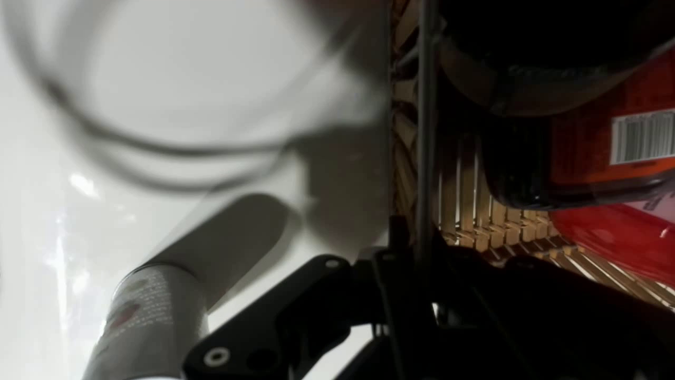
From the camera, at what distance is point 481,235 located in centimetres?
24.8

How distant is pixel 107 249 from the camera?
18.0cm

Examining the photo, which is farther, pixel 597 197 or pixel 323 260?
pixel 597 197

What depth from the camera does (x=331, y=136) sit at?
0.678 feet

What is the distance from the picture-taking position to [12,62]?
0.15 m

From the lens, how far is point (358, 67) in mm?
204

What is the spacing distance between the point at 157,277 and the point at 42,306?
0.06 m

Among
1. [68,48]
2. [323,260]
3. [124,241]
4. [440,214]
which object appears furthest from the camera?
[440,214]

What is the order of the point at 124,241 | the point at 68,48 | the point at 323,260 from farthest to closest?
the point at 124,241 > the point at 68,48 > the point at 323,260

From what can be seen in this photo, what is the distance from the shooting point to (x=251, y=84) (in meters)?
0.19

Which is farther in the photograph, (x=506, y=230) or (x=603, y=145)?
(x=506, y=230)

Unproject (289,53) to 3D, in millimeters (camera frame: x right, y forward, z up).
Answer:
(-25, 191, 68)

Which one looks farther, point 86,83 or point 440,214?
point 440,214

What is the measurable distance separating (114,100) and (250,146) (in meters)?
0.06

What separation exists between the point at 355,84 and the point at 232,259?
11.2 cm

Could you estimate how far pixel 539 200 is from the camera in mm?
186

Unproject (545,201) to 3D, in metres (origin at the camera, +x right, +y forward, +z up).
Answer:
(0.098, 0.185, -0.005)

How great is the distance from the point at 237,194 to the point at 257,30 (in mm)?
80

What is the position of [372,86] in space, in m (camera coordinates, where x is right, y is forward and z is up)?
(0.018, 0.209, 0.057)

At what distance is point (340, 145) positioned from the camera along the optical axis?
21.0 centimetres

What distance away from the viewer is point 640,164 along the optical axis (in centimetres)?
17.0

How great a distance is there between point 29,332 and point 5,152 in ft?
0.27

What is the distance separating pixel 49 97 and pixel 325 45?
0.12 meters
